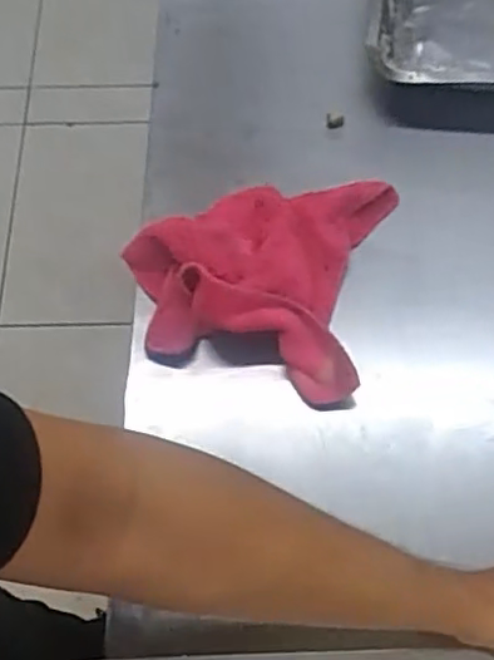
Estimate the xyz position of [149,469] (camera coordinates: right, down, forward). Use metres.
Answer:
(-0.044, 0.065, 0.353)

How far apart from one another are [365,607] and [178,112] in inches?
18.97

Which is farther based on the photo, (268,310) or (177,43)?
(177,43)

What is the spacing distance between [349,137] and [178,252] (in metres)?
0.203

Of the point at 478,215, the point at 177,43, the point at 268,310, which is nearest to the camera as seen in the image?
the point at 268,310

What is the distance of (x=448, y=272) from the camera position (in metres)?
0.632

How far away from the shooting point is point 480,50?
2.367 feet

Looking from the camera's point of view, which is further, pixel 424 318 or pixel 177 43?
pixel 177 43

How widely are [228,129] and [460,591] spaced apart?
454mm

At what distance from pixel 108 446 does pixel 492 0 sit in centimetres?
62.9

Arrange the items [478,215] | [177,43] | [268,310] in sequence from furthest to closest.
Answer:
[177,43] > [478,215] > [268,310]

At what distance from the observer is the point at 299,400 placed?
0.608 meters

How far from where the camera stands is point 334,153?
685mm

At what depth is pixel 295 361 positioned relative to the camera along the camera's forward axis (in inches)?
23.02

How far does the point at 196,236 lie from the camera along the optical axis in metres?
0.593

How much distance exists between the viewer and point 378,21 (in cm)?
69.3

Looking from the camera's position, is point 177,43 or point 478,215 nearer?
point 478,215

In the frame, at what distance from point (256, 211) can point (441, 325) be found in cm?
17.9

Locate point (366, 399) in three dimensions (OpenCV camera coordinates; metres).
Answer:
(0.097, 0.056, 0.611)

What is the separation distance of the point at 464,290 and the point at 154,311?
0.838 ft

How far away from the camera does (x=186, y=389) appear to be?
0.621 meters

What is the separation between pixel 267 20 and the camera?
78.1 centimetres

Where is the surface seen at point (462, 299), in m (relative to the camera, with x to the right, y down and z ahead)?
(0.180, -0.025, 0.629)
